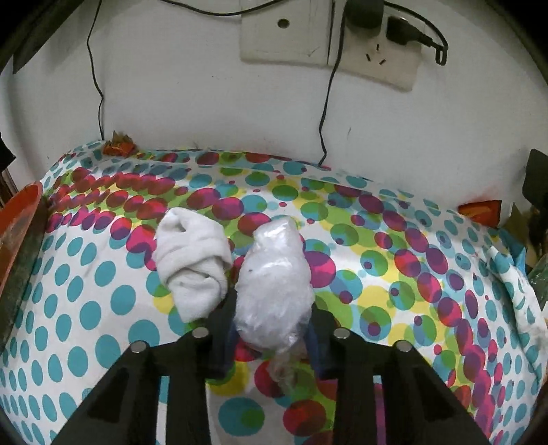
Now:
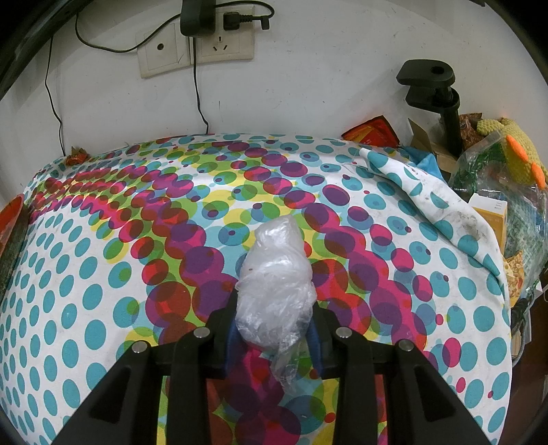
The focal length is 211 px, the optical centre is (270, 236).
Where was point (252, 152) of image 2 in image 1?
[389, 219]
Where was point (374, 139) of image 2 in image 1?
[483, 217]
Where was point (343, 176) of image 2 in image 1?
[472, 275]
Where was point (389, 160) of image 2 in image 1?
[510, 267]
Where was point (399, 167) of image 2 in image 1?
[515, 277]
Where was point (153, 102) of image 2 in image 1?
[252, 100]
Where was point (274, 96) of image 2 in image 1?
[416, 146]
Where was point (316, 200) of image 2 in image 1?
[459, 312]
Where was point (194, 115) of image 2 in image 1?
[310, 135]
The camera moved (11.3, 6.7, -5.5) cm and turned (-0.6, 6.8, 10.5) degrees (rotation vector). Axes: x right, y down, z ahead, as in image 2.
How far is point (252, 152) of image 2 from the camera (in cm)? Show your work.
In image 1: (389, 219)
Lens distortion: too large to triangulate
Estimated depth ≈ 24.8 cm
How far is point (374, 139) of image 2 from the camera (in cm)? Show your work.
In image 1: (483, 217)
Lens distortion: too large to triangulate
Estimated depth ≈ 26.8 cm
